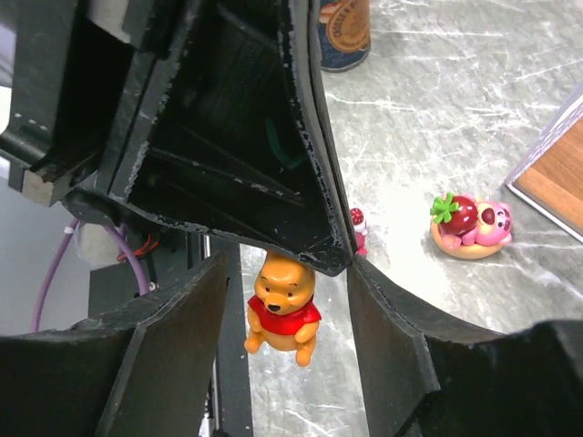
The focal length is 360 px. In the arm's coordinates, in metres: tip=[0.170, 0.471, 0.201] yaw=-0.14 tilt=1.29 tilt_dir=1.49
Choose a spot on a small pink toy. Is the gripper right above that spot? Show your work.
Small pink toy: at (361, 220)
Where the gripper would land: (285, 260)
Error right in the image: about 0.028 m
Error up in the image: about 0.067 m
Image right, in the arm's axes = (cos(yaw), sin(yaw)) = (cos(-0.14), sin(-0.14)) = (0.990, -0.140)
Image up, in the arm's axes = (-sin(yaw), cos(yaw)) = (0.140, 0.990)
Move = error right * image right + error up * image up = 0.028 * (0.990, -0.140) + 0.067 * (0.140, 0.990) = (0.037, 0.062) m
New position = tip + move = (0.170, 0.471) + (0.037, 0.062) = (0.207, 0.533) m
Length of the move = sqrt(0.037^2 + 0.062^2) = 0.072 m
Lined up (within 0.02 m)? 0.072 >= 0.02, so no
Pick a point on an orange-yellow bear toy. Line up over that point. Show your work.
Orange-yellow bear toy: at (284, 318)
Where the gripper would land: (285, 260)
Error right in the image: about -0.001 m
Error up in the image: about -0.022 m
Image right, in the arm's axes = (cos(yaw), sin(yaw)) = (cos(-0.14), sin(-0.14)) = (0.990, -0.140)
Image up, in the arm's axes = (-sin(yaw), cos(yaw)) = (0.140, 0.990)
Move = error right * image right + error up * image up = -0.001 * (0.990, -0.140) + (-0.022) * (0.140, 0.990) = (-0.004, -0.022) m
New position = tip + move = (0.170, 0.471) + (-0.004, -0.022) = (0.166, 0.449) m
Length of the move = sqrt((-0.004)^2 + (-0.022)^2) = 0.022 m
Lined up before moving (within 0.02 m)? 0.022 >= 0.02, so no
